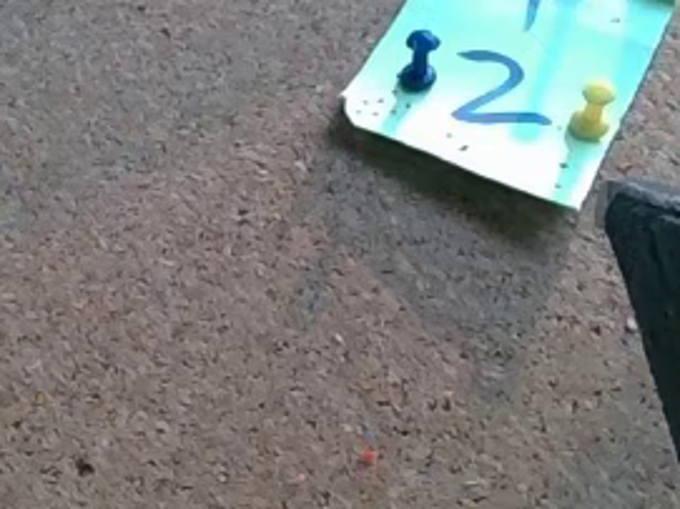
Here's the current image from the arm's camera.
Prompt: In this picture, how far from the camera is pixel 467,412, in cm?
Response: 17.7 cm

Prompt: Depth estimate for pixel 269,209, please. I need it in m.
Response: 0.194 m

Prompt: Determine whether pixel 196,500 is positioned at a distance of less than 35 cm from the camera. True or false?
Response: true

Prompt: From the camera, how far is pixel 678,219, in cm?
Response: 9.4 cm

